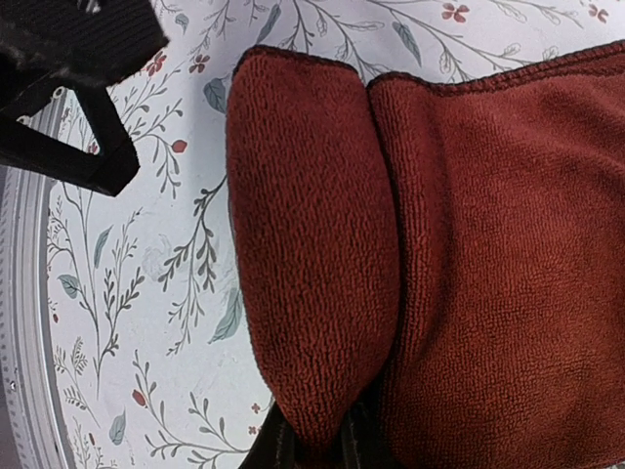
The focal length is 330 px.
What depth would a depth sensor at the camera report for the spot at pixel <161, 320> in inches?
5.6
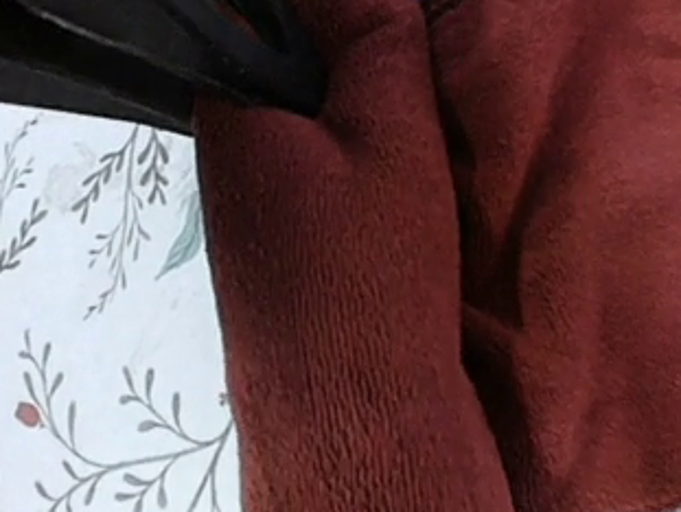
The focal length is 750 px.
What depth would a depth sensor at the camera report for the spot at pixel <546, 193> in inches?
6.6
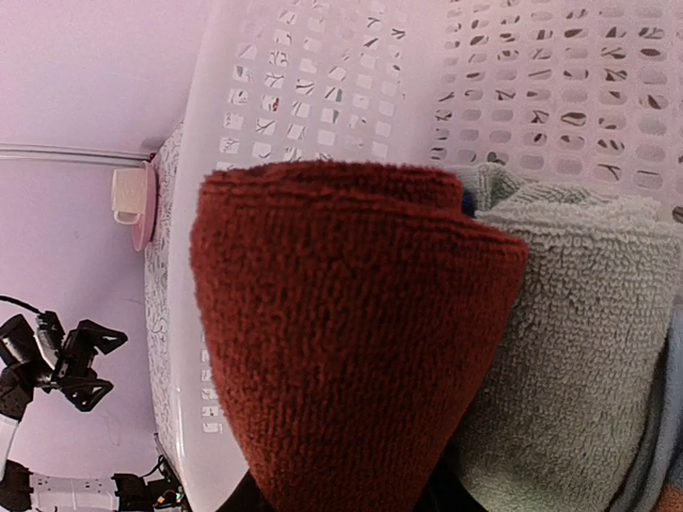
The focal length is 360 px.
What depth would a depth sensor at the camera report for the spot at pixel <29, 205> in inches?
25.1
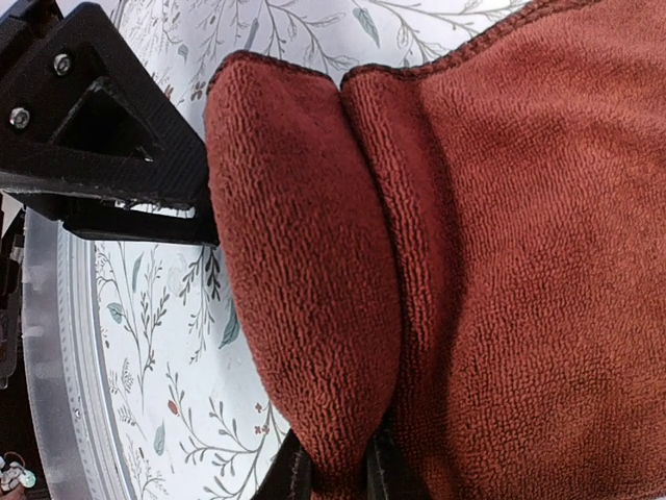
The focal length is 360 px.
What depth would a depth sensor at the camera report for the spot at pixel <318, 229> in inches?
3.1
